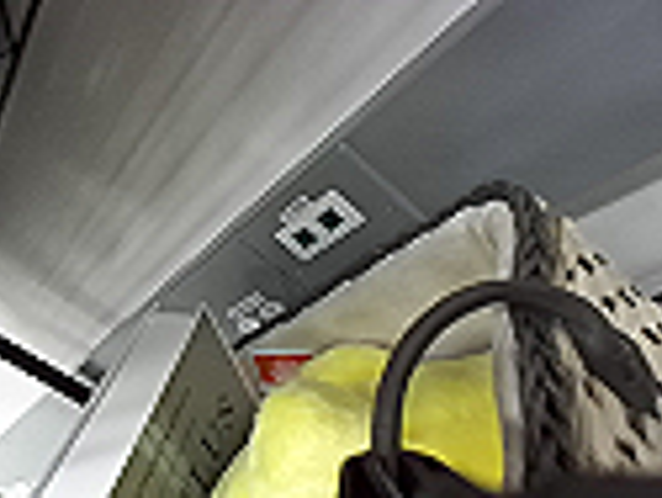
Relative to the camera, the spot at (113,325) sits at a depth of 23 inches.
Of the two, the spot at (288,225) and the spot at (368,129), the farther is the spot at (288,225).
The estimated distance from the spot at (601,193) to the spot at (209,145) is 11 inches.
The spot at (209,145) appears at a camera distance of 15 inches.
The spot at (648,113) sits 9 inches from the camera.
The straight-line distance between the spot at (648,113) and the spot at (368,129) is 6 inches.
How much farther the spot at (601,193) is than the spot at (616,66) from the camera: 4 inches.
